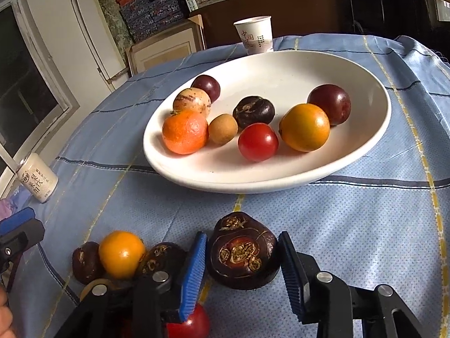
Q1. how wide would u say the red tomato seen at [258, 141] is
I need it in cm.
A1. 3.0

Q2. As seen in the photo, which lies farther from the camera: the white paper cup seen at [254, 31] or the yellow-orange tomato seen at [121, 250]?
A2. white paper cup

